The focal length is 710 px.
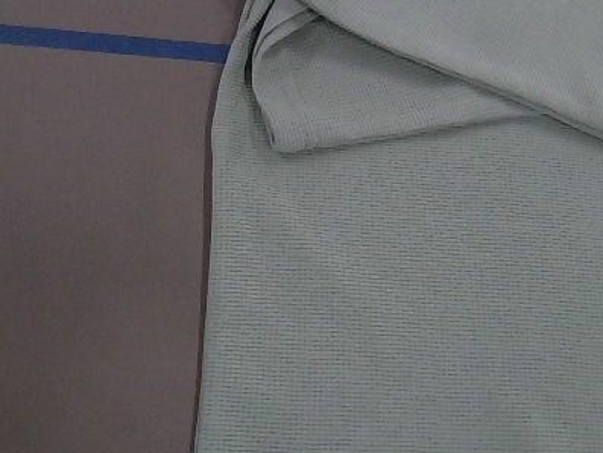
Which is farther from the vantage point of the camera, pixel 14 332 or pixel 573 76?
pixel 573 76

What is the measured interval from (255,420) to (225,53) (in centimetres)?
17.3

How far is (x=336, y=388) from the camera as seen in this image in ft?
1.032

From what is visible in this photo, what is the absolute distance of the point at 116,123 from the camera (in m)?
0.332

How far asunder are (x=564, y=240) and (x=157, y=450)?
21.0 centimetres

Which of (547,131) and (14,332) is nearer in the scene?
(14,332)

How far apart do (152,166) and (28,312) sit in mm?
83

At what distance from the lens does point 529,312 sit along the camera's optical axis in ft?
1.085

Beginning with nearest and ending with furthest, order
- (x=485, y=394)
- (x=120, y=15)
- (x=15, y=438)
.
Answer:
(x=15, y=438)
(x=485, y=394)
(x=120, y=15)

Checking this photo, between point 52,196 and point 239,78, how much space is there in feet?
0.337

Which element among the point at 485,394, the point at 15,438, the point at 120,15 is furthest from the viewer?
the point at 120,15

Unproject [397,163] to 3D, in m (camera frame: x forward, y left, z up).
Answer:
(0.341, -0.046, 0.031)

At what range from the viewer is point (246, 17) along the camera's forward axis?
35.0 cm

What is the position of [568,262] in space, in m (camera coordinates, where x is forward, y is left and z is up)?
(0.338, -0.128, -0.017)

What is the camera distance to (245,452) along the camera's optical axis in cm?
30.5

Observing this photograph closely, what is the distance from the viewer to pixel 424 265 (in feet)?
1.084

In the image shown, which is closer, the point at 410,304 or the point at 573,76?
the point at 410,304

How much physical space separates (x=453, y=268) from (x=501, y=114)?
0.082 m

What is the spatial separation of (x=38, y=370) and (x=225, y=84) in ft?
0.502

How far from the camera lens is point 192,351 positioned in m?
0.313

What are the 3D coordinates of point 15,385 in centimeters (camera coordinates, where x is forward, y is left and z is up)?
(30.4, 12.0, -6.6)

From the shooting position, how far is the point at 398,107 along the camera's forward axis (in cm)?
34.4

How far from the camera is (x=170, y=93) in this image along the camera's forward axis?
13.33 inches
